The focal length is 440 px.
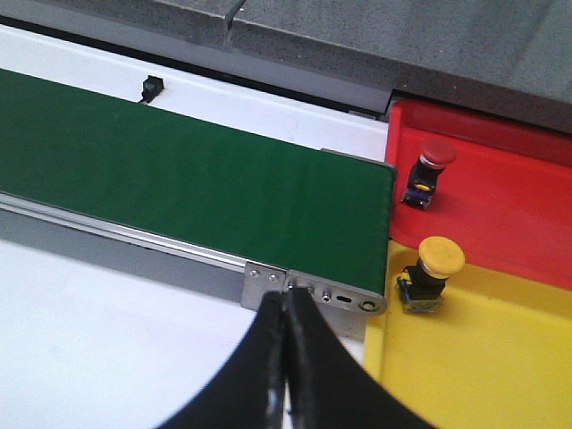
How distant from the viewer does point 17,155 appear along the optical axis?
391mm

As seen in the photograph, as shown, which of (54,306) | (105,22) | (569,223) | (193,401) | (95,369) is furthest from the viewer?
(105,22)

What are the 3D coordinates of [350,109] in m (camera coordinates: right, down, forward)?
(0.094, -0.132, 0.616)

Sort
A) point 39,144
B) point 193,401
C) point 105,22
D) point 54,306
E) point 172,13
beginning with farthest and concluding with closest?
point 105,22
point 172,13
point 39,144
point 54,306
point 193,401

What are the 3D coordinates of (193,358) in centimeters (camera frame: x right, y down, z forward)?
(-7.3, 12.5, 35.9)

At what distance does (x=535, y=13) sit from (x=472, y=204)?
38.4cm

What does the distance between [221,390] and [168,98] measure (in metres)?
0.558

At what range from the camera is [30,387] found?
32.9 cm

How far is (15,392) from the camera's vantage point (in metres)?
0.325

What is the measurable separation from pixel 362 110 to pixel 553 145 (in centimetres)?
24.5

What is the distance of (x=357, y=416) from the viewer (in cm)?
6.2

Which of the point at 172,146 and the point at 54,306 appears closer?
the point at 54,306

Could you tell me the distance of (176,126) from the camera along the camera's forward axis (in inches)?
17.19

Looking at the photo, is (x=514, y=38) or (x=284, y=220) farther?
(x=514, y=38)

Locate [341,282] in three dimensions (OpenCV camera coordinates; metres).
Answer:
(0.046, 0.061, 0.342)

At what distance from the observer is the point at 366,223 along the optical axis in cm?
38.6

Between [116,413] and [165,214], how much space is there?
15.1cm

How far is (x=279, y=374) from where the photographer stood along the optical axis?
0.078m

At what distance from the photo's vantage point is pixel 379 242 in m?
0.375

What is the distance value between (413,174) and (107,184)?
0.309 meters

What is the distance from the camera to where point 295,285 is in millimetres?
348

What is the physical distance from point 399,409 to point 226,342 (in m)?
0.325
